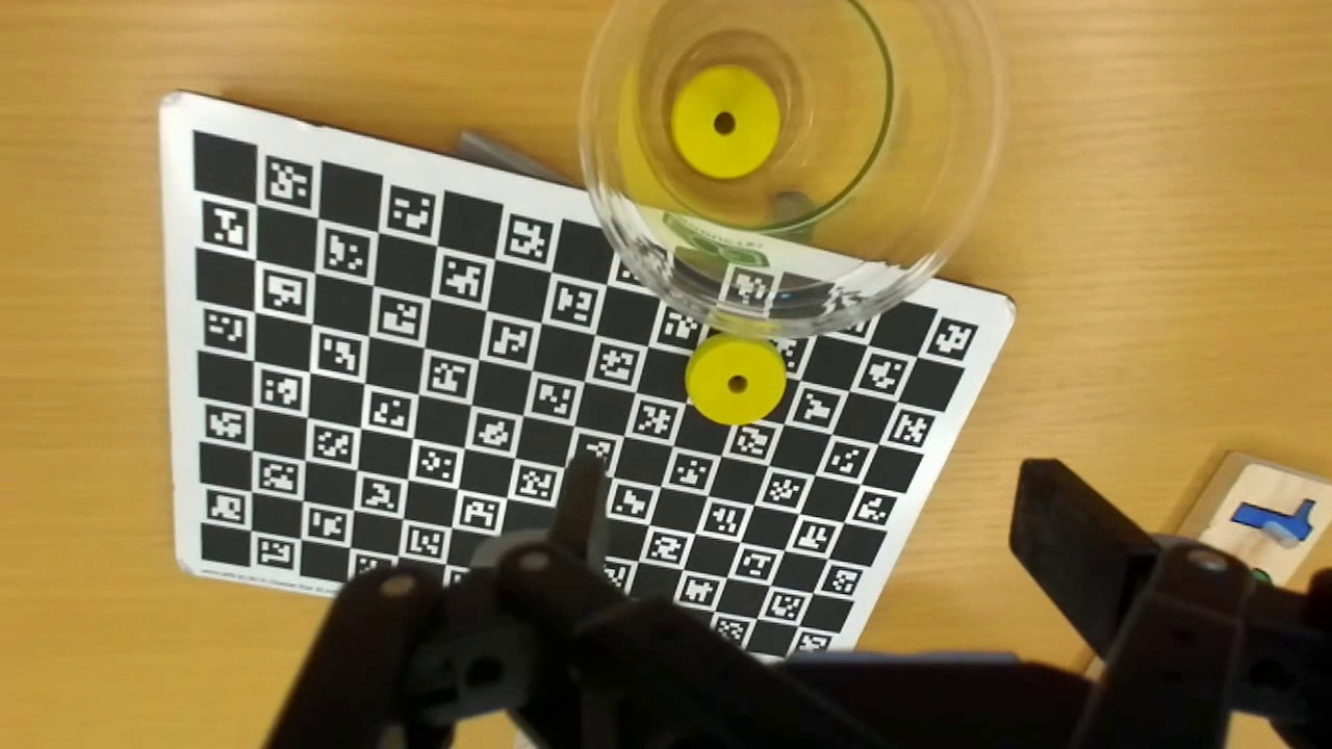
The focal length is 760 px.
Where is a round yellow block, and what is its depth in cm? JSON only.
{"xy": [737, 367], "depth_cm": 27.7}
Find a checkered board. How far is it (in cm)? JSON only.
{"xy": [428, 344], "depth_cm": 28.1}
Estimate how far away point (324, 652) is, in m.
0.093
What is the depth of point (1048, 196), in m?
0.285
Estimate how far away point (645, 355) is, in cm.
28.5
